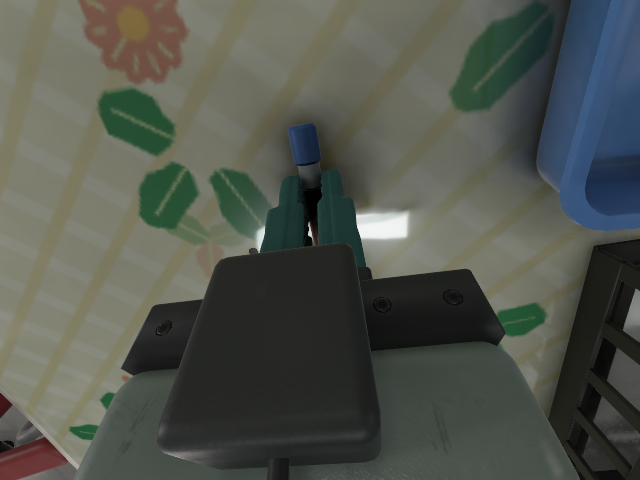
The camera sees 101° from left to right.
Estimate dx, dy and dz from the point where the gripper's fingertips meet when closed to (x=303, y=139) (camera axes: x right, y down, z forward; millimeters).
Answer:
(-5, -24, -22)

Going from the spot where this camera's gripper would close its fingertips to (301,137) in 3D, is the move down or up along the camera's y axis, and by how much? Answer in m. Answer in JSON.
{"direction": "up", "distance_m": 0.025}

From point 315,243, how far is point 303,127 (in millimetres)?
68

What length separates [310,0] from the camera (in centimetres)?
12.8

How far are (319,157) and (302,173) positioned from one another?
1.3 centimetres

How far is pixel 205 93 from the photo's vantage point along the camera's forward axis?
0.15 meters

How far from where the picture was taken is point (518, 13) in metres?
0.13

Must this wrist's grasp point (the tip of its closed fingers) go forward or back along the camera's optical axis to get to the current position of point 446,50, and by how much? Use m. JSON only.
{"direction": "back", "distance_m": 0.021}

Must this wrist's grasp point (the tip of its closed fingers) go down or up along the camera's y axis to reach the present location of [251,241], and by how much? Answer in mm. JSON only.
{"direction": "down", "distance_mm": 29}

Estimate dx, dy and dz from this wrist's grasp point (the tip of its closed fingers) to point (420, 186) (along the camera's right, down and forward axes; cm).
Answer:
(6.6, -0.6, 0.9)

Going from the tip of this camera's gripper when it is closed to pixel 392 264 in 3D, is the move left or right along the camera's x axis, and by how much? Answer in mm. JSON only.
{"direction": "right", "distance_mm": 55}

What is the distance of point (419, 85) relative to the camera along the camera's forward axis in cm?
14.1

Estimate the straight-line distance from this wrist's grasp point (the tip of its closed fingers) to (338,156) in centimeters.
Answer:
2.7

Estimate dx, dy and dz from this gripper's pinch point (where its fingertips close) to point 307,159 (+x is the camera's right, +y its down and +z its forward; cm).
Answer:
(-0.3, -1.5, -1.7)

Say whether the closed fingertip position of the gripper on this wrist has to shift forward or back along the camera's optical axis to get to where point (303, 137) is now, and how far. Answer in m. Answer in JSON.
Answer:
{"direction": "back", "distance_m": 0.022}

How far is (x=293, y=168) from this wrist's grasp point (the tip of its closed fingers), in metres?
0.02

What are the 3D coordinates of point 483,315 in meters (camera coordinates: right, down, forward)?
(0.039, 0.018, 0.062)

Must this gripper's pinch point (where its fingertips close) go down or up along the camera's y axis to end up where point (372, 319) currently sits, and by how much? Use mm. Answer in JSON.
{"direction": "down", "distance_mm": 47}

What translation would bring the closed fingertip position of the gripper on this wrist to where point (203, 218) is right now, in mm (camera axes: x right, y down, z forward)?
(-75, 13, 22)
